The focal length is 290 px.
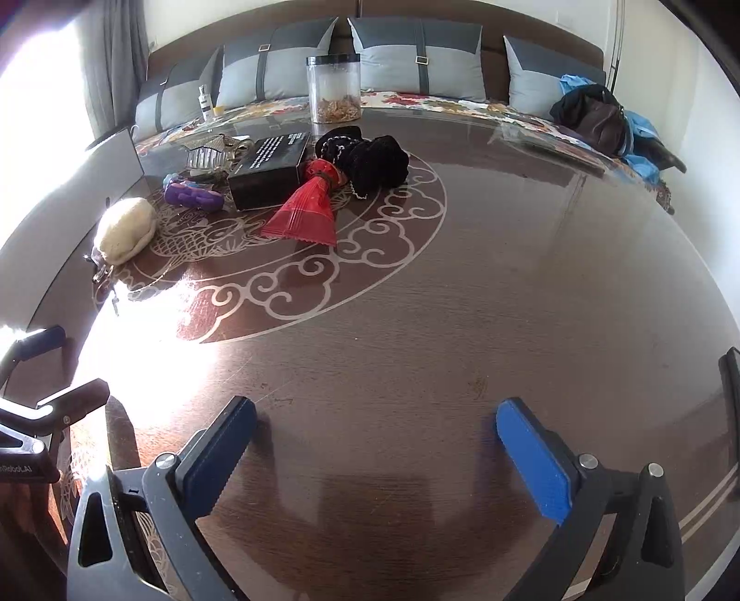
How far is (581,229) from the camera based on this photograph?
0.201 metres

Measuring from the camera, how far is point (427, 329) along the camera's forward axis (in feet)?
0.453

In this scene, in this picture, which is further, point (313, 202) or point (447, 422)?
point (313, 202)

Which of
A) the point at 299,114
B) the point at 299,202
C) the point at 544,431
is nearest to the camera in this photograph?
the point at 544,431

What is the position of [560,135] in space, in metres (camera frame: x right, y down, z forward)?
(0.675, -0.659, 0.708)

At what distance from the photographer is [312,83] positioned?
1.056 ft

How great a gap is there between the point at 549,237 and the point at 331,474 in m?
0.218

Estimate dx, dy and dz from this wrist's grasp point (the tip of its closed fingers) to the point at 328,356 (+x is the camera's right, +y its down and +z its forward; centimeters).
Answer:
(-2.2, -1.8, 0.0)

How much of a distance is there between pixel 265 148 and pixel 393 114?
0.293 metres

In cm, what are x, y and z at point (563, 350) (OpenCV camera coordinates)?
(10.2, 1.8, 12.9)

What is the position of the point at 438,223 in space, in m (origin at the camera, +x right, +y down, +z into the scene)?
(0.045, -0.066, 0.191)

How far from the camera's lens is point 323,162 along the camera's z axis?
197mm

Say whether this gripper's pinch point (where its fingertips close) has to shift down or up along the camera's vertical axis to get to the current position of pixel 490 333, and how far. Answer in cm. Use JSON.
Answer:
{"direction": "up", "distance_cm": 2.8}

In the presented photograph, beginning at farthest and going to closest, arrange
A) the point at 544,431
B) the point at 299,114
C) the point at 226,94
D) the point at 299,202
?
the point at 226,94 → the point at 299,114 → the point at 299,202 → the point at 544,431

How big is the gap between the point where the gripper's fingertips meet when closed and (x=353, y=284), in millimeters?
62

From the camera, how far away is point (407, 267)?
16.4 centimetres

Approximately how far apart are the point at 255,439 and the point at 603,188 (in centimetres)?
47.6

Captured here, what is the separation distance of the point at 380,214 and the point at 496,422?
0.157 m

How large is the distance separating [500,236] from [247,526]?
22.5 cm

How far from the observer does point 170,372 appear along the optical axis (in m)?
0.121

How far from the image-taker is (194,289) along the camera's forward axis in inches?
6.13

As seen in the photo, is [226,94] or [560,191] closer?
[560,191]

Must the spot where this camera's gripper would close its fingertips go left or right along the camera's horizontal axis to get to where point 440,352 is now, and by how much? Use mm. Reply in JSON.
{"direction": "right", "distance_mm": 30}

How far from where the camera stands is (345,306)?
147 mm

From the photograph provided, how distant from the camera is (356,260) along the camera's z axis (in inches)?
6.58

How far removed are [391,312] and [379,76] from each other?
118.1 cm
